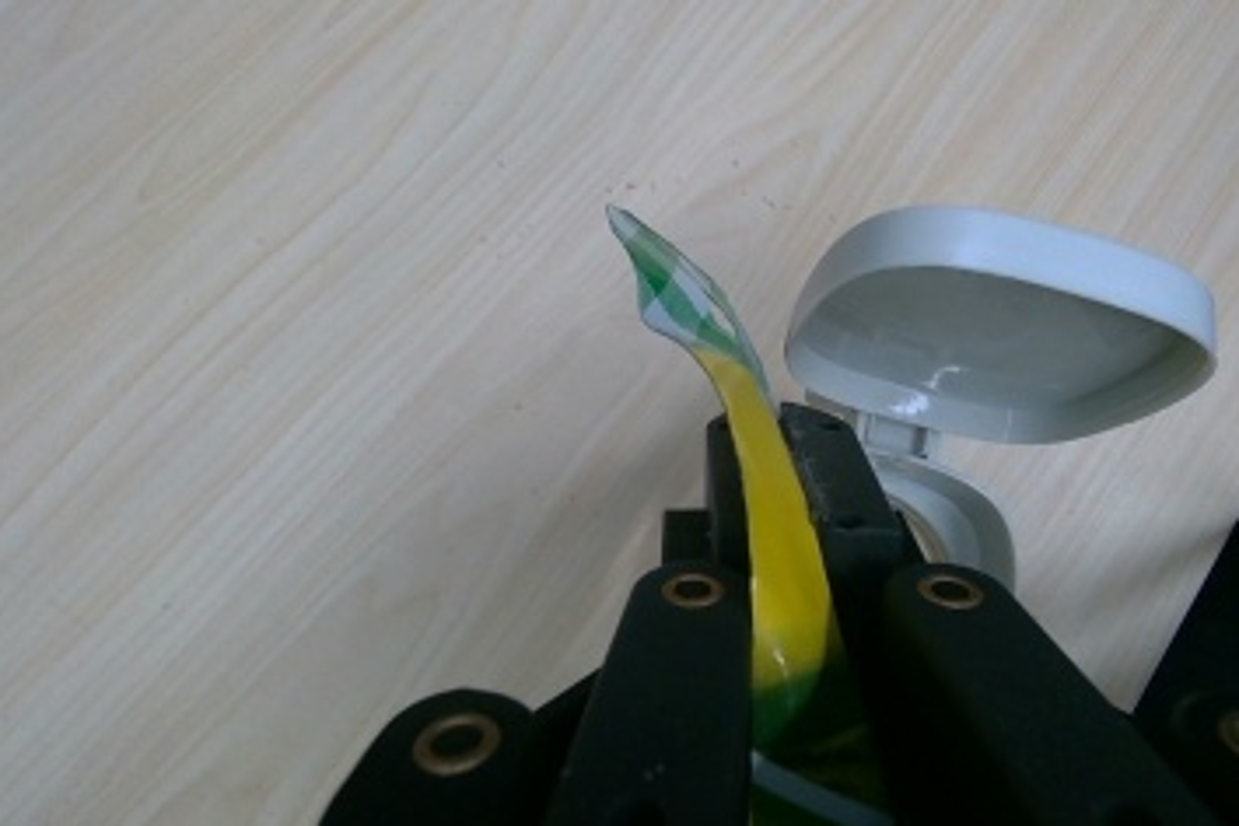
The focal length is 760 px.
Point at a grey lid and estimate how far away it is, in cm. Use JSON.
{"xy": [1002, 323], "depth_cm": 15.3}
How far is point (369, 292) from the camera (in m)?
0.288
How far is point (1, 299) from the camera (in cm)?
27.3
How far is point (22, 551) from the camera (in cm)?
25.8
